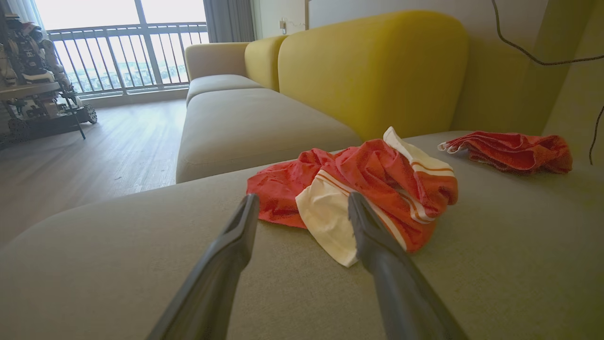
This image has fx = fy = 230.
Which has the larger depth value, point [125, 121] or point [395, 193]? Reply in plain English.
In terms of distance to the camera, between point [125, 121] and point [395, 193] the larger belongs to point [125, 121].
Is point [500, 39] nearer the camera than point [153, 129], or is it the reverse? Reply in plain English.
Between point [500, 39] and point [153, 129], the one that comes first in depth is point [500, 39].
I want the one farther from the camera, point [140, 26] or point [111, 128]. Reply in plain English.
For point [140, 26] versus point [111, 128], the deeper object is point [140, 26].
